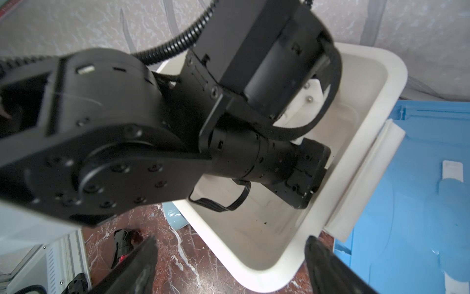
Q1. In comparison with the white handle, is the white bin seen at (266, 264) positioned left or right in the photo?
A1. Left.

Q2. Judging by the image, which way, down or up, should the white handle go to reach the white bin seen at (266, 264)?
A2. Down.

